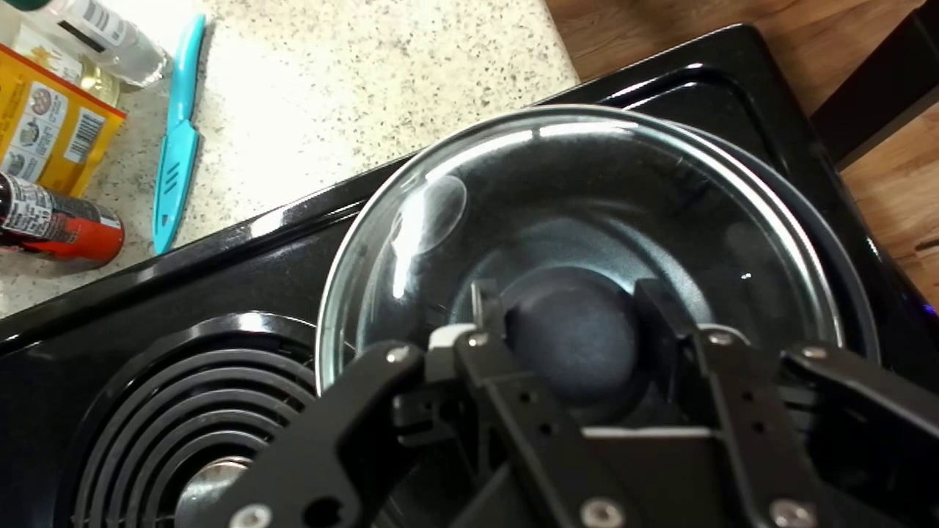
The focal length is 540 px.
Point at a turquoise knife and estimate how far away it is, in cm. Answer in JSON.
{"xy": [180, 140], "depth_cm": 41.7}
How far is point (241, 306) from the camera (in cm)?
34.6
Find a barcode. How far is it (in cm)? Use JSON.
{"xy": [89, 119], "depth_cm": 41.5}
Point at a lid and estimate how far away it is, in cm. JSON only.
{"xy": [575, 200], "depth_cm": 20.3}
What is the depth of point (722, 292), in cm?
19.5
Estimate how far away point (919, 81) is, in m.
0.585
